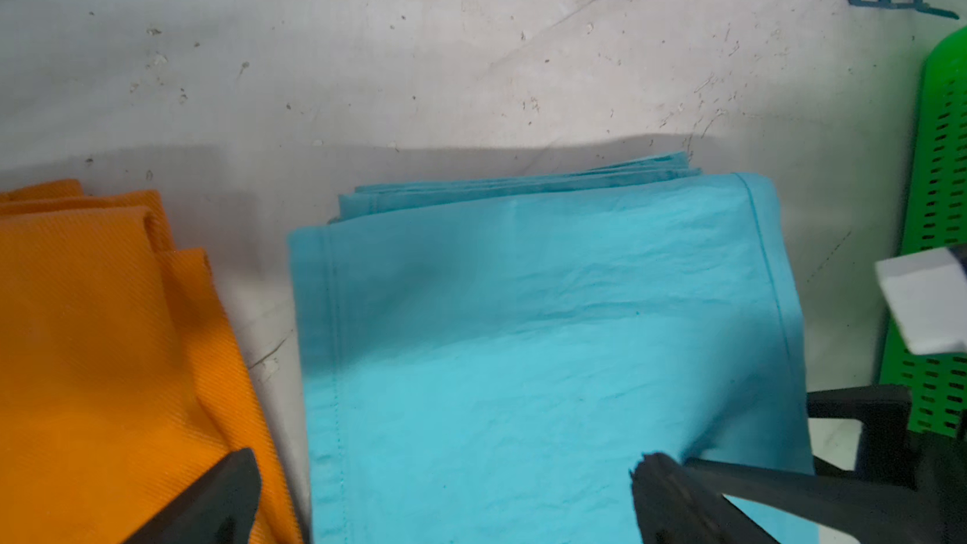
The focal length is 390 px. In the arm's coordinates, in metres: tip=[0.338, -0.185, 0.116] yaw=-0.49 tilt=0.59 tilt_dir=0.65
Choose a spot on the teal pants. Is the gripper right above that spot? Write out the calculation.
Teal pants: at (506, 363)
Going straight down, the gripper lands at: (412, 397)
Gap right in the image ≈ 0.040 m
Gap up in the image ≈ 0.011 m
Image right, in the arm's axes = (cos(yaw), sin(yaw)) = (cos(-0.49), sin(-0.49)) = (0.882, -0.471)
Image up, in the arm's axes = (-sin(yaw), cos(yaw)) = (0.471, 0.882)
Move = gap right * image right + gap up * image up = 0.040 * (0.882, -0.471) + 0.011 * (0.471, 0.882) = (0.040, -0.009) m
Goal = tip + move = (0.338, -0.185) + (0.040, -0.009) = (0.378, -0.194) m
Length of the move = sqrt(0.040^2 + (-0.009)^2) = 0.041 m
Lined up (within 0.02 m)? 0.041 >= 0.02, so no
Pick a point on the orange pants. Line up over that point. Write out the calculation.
Orange pants: at (54, 363)
Going straight down, the gripper lands at: (412, 397)
Gap right in the image ≈ -0.113 m
Gap up in the image ≈ 0.021 m
Image right, in the arm's axes = (cos(yaw), sin(yaw)) = (cos(-0.49), sin(-0.49)) = (0.882, -0.471)
Image up, in the arm's axes = (-sin(yaw), cos(yaw)) = (0.471, 0.882)
Move = gap right * image right + gap up * image up = -0.113 * (0.882, -0.471) + 0.021 * (0.471, 0.882) = (-0.090, 0.072) m
Goal = tip + move = (0.338, -0.185) + (-0.090, 0.072) = (0.248, -0.113) m
Length of the move = sqrt((-0.090)^2 + 0.072^2) = 0.115 m
Already lined up (within 0.02 m)? 0.115 >= 0.02, so no
